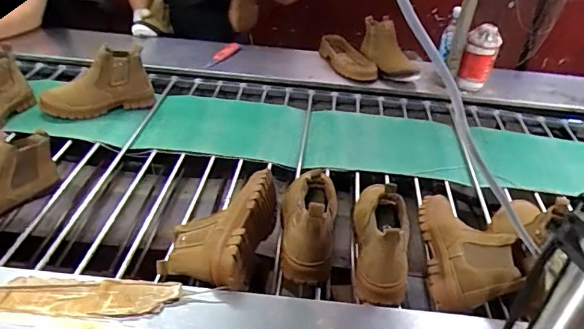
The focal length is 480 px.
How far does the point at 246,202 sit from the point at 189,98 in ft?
1.977

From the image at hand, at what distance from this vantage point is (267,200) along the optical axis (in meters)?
0.915

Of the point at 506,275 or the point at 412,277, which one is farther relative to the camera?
the point at 412,277

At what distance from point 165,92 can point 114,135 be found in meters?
0.344

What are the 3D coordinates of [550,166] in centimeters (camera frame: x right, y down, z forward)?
(81.6, 0.7, 148.8)

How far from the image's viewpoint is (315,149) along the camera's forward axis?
47.42 inches

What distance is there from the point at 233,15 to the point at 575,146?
45.56 inches

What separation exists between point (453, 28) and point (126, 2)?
1288 mm

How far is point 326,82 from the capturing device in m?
1.449

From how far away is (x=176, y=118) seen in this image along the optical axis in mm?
1324

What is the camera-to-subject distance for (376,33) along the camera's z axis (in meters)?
1.565

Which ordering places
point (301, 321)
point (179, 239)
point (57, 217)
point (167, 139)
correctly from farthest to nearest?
point (57, 217) → point (167, 139) → point (179, 239) → point (301, 321)

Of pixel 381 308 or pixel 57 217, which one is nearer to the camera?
pixel 381 308

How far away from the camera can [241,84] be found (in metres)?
1.472

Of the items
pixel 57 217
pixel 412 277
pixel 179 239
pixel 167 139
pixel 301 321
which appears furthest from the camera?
pixel 57 217

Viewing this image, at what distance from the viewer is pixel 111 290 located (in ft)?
2.525

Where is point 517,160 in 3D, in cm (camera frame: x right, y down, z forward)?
(72.2, -1.3, 151.2)

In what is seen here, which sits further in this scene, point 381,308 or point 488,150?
point 488,150

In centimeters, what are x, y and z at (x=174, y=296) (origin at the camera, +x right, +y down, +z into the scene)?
(-18.9, 21.3, 77.0)

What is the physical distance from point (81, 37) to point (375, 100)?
1.088m

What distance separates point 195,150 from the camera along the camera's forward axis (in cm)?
115.9

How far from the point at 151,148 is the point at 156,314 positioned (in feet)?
1.725

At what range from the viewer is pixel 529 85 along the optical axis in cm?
169.3
